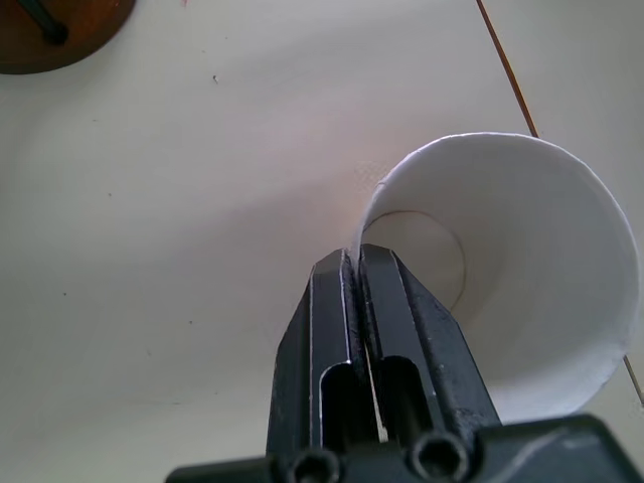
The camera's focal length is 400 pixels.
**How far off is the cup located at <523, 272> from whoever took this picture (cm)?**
The cup located at <523, 272> sits about 11.8 cm away.

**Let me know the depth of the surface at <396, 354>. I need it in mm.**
The depth is 62 mm.

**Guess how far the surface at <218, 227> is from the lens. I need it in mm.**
Maybe 156 mm.

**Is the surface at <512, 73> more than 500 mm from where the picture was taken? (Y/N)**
N

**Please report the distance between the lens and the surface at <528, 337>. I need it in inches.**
I'd estimate 4.4 in.

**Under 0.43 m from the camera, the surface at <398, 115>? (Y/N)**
Y

